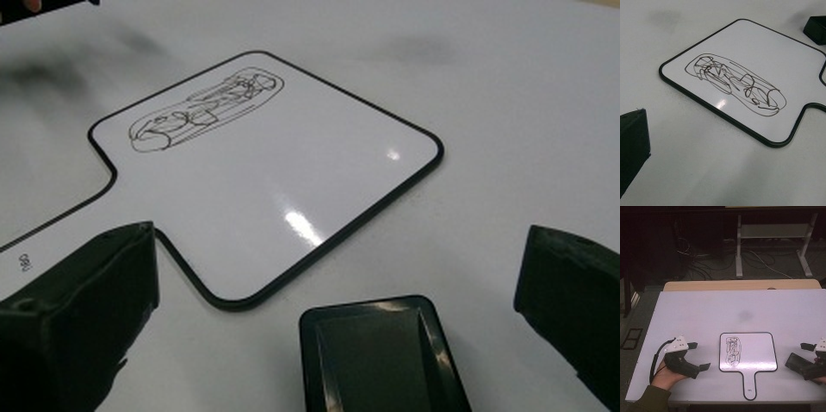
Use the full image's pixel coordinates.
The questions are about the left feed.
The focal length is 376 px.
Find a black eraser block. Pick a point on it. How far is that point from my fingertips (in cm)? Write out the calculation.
Where the fingertips would meet: pixel (326, 227), depth ≈ 11.2 cm
Black eraser block: pixel (376, 356), depth ≈ 12.0 cm
Forward = object depth - fingertip depth = 12.0 - 11.2 = 0.8 cm
Right of the fingertips ≈ 1.6 cm
Down from the fingertips ≈ 4.2 cm
Total distance = √(forward² + right² + down²) = √(0.8² + 1.6² + 4.2²) = 4.6 cm
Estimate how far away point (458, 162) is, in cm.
21.1
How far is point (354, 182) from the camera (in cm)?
20.4
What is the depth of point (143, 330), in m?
0.165
